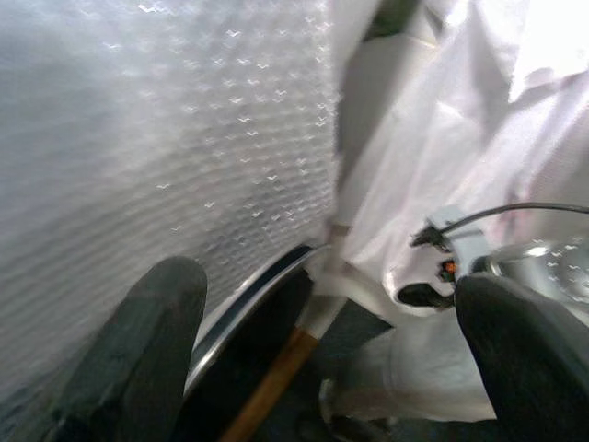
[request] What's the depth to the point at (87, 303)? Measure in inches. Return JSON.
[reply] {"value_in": 6.3}
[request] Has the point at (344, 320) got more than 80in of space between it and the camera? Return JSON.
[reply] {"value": false}
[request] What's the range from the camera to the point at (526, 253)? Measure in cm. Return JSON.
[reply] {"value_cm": 28.6}
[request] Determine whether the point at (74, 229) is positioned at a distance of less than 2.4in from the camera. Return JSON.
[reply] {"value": false}
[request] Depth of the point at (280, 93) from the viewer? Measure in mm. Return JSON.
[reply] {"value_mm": 167}
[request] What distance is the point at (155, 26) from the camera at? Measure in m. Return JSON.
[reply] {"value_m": 0.116}
